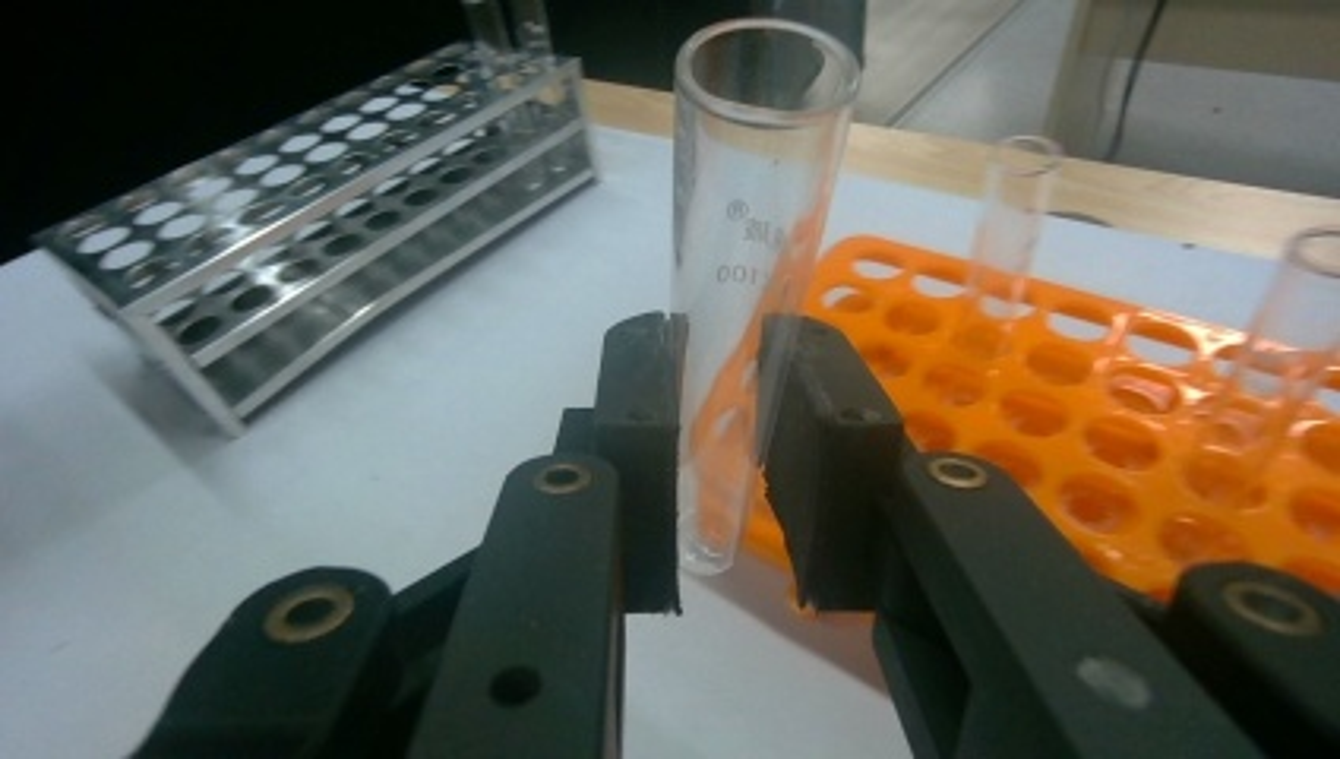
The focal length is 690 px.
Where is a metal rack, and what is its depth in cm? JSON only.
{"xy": [244, 260], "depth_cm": 29.2}
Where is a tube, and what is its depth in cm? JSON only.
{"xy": [766, 71], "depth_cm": 6.9}
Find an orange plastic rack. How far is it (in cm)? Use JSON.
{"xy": [1066, 409], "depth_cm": 18.9}
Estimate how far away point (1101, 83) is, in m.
1.32
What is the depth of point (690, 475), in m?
0.09
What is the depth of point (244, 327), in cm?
28.1
